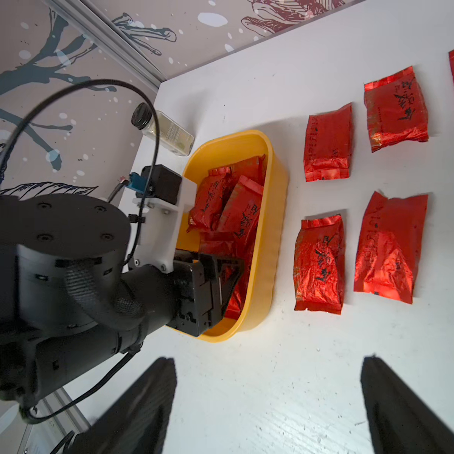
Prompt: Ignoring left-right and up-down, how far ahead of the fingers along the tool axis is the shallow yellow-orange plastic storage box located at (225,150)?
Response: The axial distance from the jaws to the shallow yellow-orange plastic storage box located at (225,150) is 12.8 in.

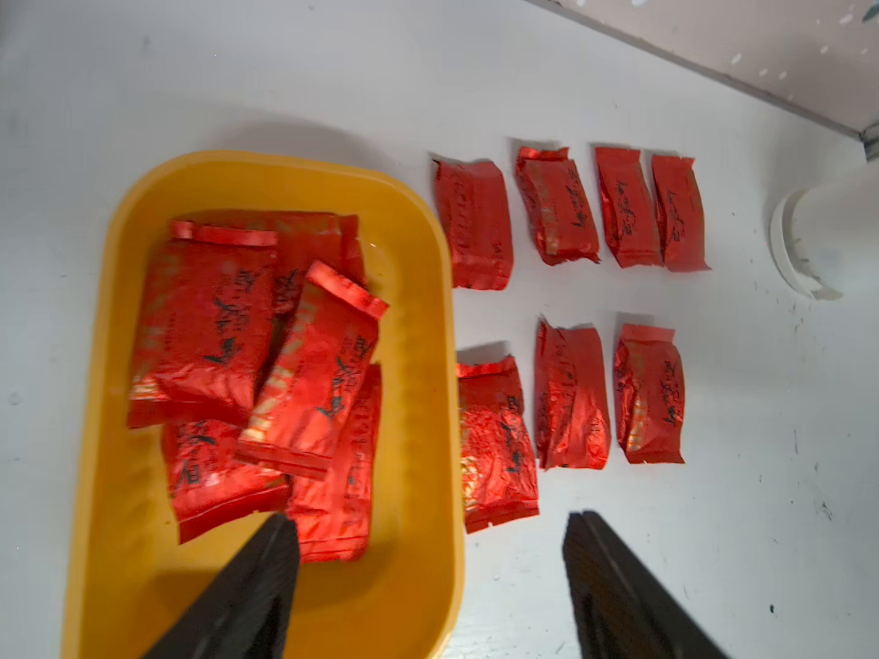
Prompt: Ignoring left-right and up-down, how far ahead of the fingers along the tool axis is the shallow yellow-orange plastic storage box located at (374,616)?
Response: The axial distance from the jaws to the shallow yellow-orange plastic storage box located at (374,616) is 2.6 in.

